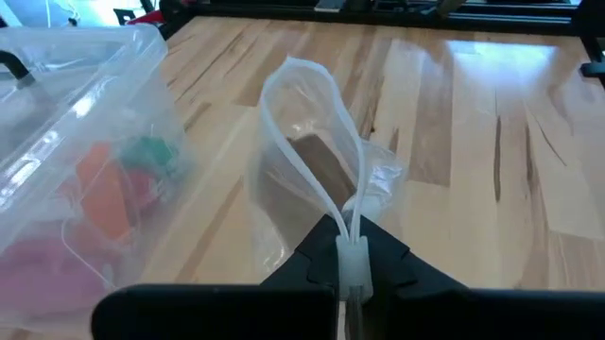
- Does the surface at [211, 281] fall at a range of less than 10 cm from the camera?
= no
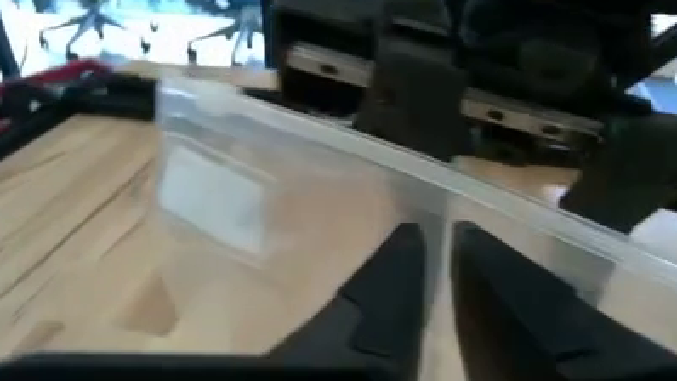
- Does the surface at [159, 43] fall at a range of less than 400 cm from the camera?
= yes
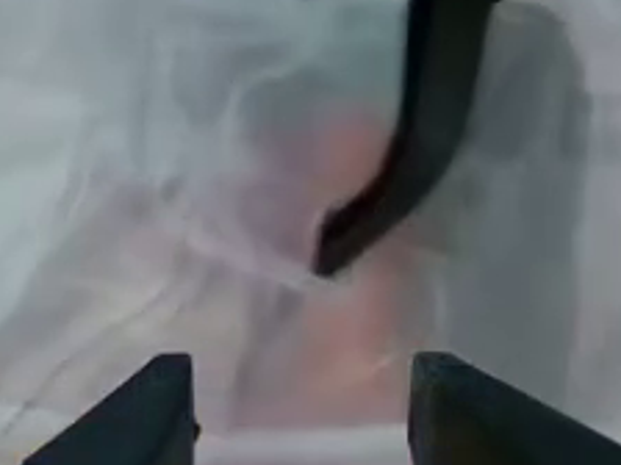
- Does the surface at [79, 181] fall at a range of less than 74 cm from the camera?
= yes
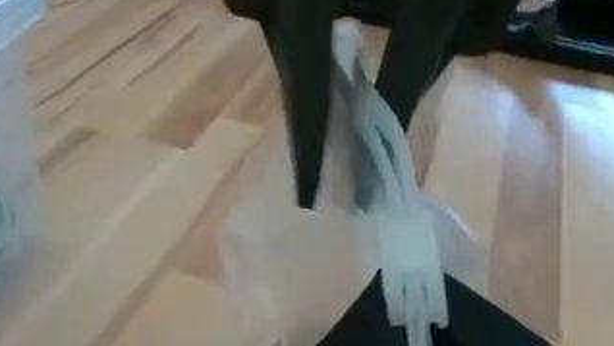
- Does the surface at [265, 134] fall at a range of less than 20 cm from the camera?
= no
